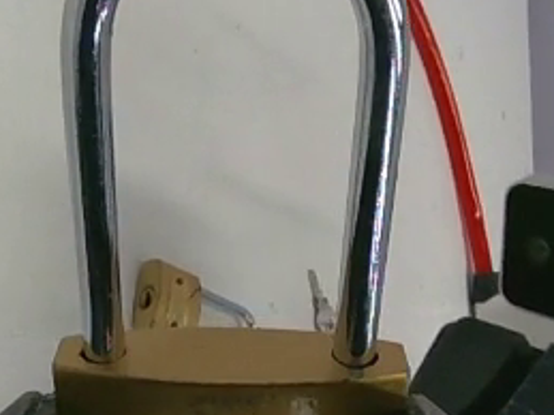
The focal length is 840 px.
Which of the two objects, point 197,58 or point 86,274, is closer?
point 86,274

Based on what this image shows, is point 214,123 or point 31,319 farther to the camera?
point 214,123

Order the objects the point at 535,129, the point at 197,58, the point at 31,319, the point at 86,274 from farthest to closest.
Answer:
the point at 535,129
the point at 197,58
the point at 31,319
the point at 86,274

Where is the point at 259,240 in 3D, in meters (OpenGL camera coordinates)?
(-0.008, -0.016, -0.399)

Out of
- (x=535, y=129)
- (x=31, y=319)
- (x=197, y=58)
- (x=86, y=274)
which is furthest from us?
(x=535, y=129)

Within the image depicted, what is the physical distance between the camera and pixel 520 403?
0.687ft

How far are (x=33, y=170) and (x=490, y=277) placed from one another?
0.401 meters

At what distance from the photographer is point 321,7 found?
1.577 feet

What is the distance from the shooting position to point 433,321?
55.2cm

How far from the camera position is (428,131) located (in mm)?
583

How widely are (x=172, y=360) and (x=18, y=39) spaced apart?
0.194 m

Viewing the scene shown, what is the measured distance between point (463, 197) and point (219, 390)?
50.3 centimetres

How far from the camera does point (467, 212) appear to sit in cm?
60.9

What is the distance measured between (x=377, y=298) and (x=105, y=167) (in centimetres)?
4.6

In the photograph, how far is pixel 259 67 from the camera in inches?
16.54

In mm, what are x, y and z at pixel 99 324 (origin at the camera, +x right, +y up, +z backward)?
(-28, -18, -129)

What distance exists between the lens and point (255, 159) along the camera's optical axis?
0.406 meters

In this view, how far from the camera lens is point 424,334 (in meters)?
0.540

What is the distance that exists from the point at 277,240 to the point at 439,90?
0.235m

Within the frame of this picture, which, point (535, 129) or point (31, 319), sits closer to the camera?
point (31, 319)

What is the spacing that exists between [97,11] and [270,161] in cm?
30.5

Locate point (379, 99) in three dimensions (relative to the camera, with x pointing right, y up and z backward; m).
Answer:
(0.014, 0.014, -0.117)

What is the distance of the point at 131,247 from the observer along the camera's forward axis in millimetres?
326
